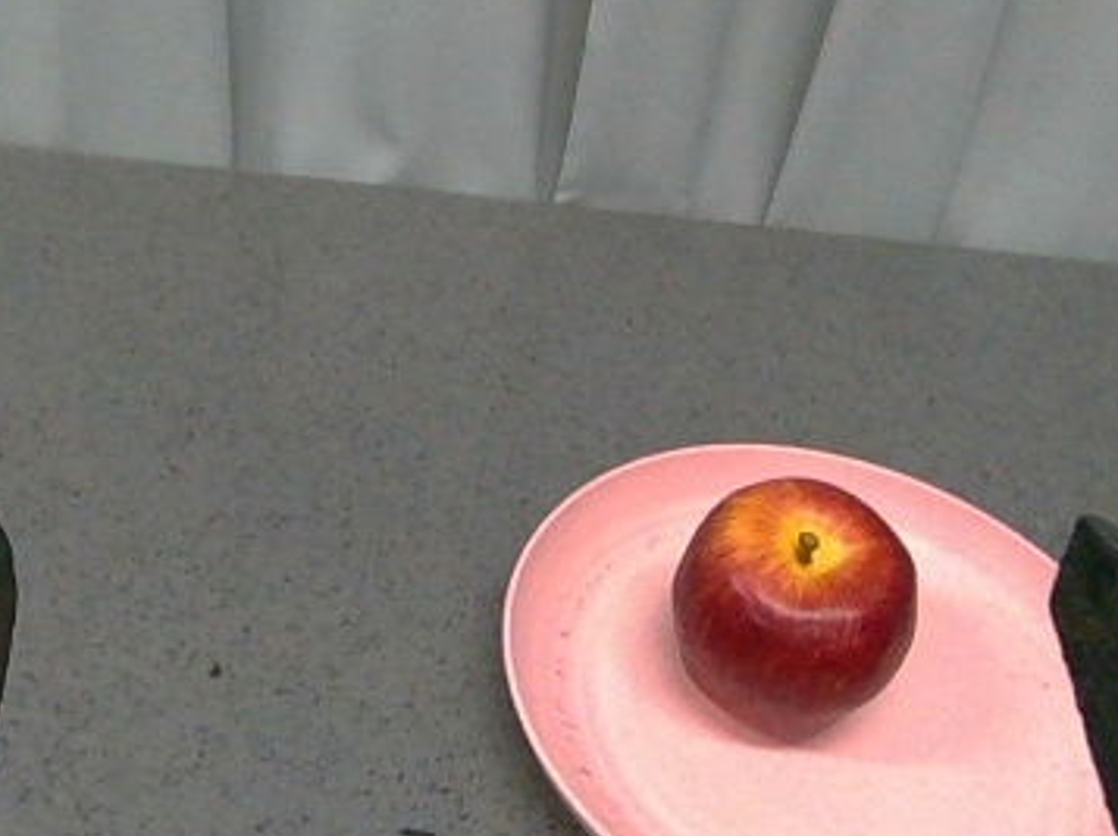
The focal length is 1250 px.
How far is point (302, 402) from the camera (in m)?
0.584
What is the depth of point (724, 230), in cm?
74.5
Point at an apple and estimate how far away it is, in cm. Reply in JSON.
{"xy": [797, 580], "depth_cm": 40.0}
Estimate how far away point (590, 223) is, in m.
0.742
